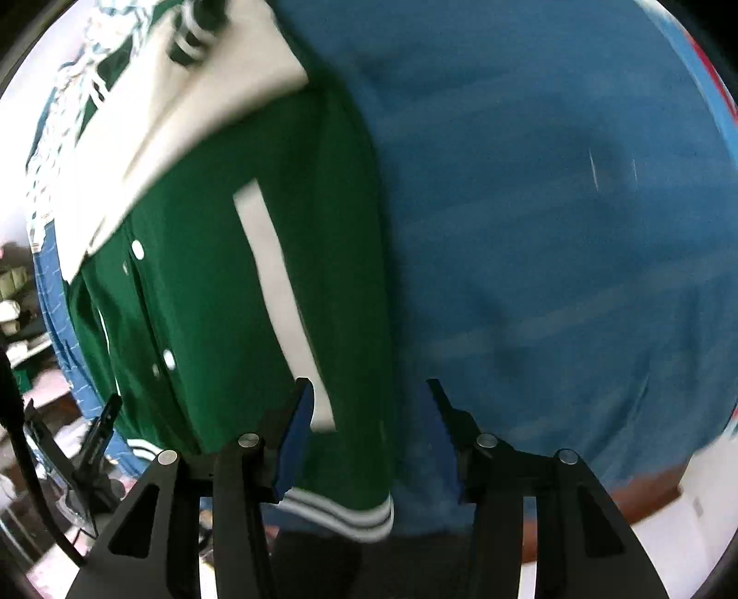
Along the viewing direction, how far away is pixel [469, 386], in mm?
133 mm.
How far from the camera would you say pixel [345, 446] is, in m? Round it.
0.15 m.
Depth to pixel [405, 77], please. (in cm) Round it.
9 cm.
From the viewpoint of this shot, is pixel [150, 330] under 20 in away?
Yes.
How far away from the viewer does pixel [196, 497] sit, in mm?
60 mm.
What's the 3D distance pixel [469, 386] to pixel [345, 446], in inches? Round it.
3 in.
